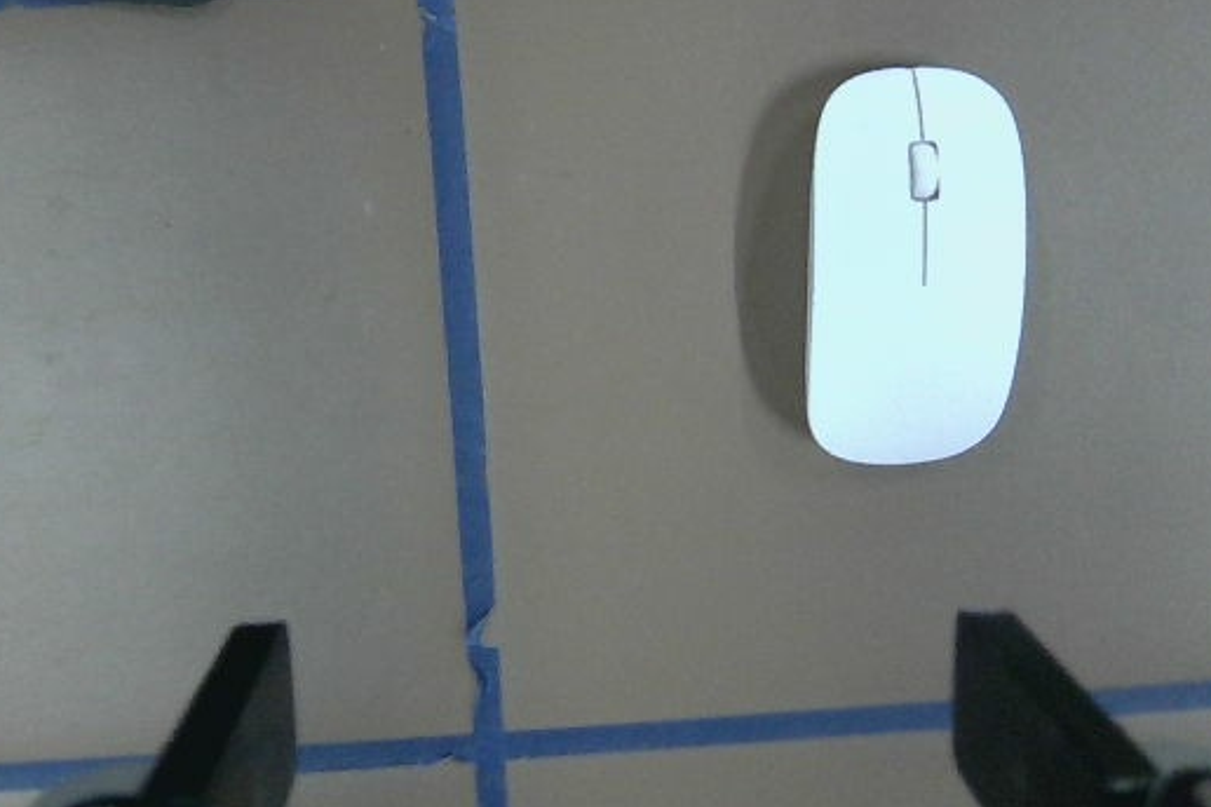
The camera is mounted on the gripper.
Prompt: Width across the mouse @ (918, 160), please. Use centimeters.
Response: ~5.7 centimeters.

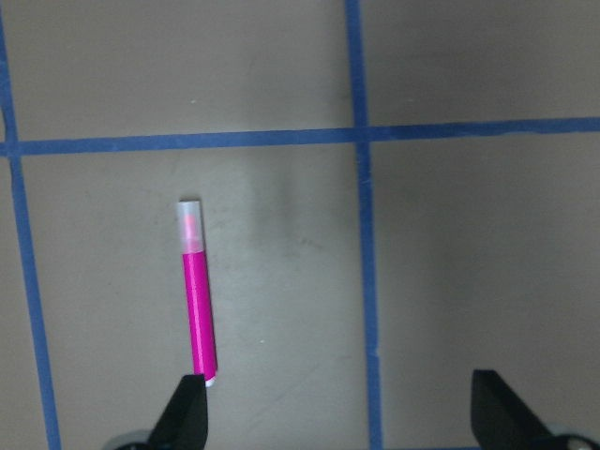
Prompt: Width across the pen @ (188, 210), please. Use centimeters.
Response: ~1.6 centimeters.

